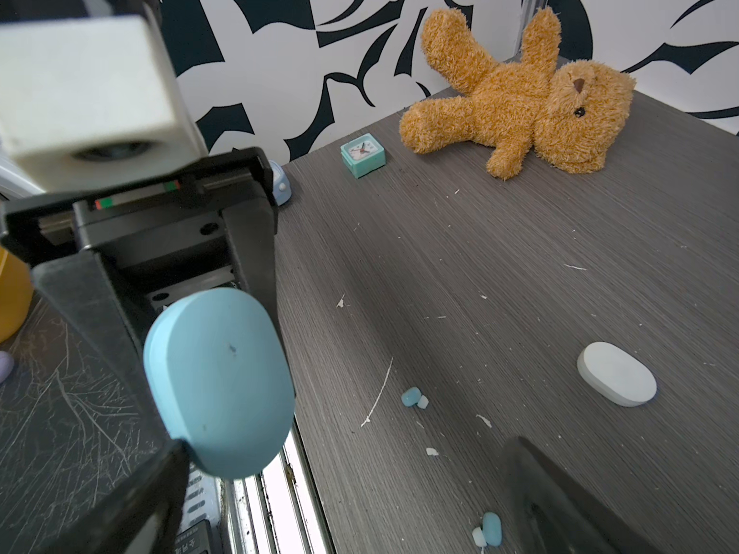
(1) How far do I shift left or right to line up with the light blue bud (metres)? Number only. Use signs: + is right.
Solution: +0.067
(2) Which way should the end effector shift to line up with the shut white case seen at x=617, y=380, left or right?
Solution: right
(3) What is the remaining forward travel for the fingers to reach the light blue bud (metres)? Number only.
Solution: 0.180
